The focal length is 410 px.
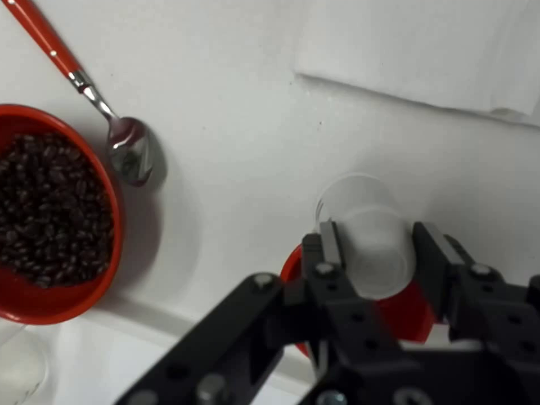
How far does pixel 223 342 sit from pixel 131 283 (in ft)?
0.96

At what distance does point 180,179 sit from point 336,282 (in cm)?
24.0

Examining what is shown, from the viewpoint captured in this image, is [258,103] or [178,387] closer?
[178,387]

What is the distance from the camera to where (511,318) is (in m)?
0.10

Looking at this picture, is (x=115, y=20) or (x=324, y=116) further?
(x=115, y=20)

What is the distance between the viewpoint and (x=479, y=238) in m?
0.29

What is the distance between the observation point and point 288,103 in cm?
30.4

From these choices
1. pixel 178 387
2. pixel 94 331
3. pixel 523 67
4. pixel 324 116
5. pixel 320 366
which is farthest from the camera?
pixel 94 331

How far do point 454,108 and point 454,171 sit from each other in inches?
2.00

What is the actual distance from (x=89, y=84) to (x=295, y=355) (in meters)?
0.27

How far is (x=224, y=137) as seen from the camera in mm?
322

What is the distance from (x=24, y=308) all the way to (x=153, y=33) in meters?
0.23

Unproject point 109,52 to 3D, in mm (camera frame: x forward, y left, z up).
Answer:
(332, 124, 118)

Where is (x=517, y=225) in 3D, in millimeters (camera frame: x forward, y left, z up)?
(280, -175, -16)

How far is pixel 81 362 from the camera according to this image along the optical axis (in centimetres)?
39.7

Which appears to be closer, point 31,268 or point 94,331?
point 31,268

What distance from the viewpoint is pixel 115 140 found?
323mm

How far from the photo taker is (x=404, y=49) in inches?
10.14

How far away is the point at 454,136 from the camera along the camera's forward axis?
0.28 m

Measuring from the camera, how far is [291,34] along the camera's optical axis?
0.964 ft

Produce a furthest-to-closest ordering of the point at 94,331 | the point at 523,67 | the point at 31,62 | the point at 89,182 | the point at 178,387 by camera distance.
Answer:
the point at 94,331 → the point at 31,62 → the point at 89,182 → the point at 523,67 → the point at 178,387

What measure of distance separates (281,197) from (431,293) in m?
0.19

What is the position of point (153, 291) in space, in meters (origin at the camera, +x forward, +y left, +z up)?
(0.363, 0.099, -0.077)
